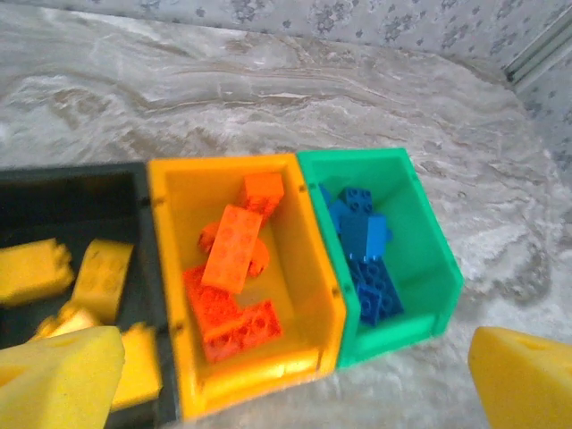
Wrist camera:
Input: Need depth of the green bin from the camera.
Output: about 12.7 inches
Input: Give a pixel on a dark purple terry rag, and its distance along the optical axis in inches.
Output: I can't spot any dark purple terry rag.
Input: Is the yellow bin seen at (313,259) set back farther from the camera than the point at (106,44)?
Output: no
